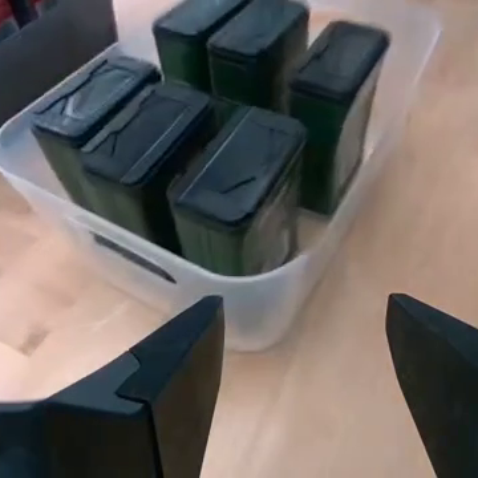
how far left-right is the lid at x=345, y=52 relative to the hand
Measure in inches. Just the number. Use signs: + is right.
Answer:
1.1
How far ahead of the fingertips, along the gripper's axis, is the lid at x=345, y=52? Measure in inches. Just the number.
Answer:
4.5
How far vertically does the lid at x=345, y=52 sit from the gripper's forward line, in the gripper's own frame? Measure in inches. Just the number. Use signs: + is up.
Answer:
2.8
